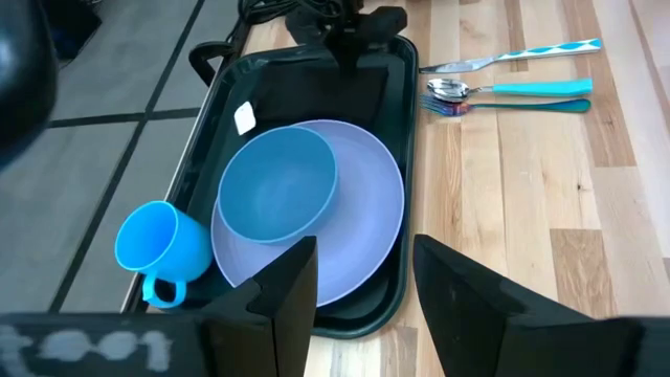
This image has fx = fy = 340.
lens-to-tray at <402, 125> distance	0.46 meters
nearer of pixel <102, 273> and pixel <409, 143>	pixel <409, 143>
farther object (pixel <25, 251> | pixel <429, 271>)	pixel <25, 251>
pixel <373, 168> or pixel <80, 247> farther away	pixel <80, 247>
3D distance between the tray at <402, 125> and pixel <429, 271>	0.40 meters
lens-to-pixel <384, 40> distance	0.44 meters
